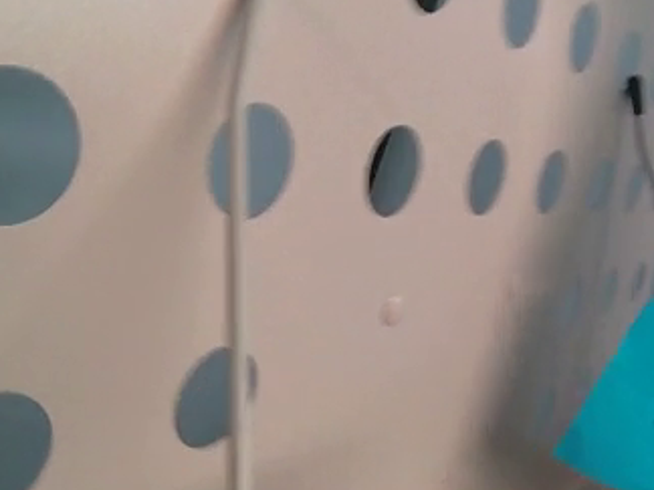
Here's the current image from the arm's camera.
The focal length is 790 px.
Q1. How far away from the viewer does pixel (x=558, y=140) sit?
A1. 23.5 centimeters

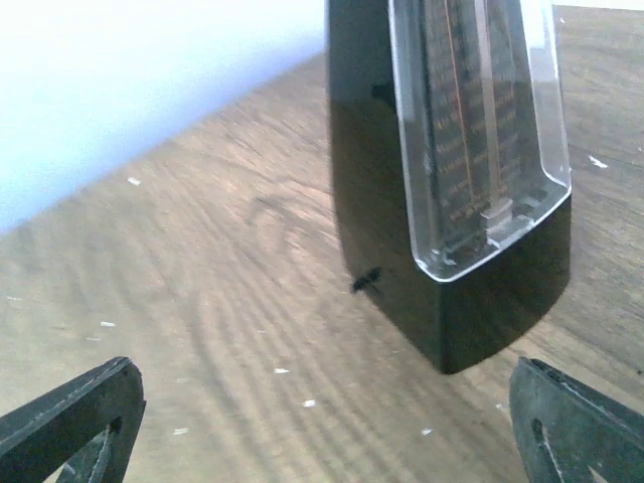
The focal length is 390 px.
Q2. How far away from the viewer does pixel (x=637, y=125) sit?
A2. 28.1 centimeters

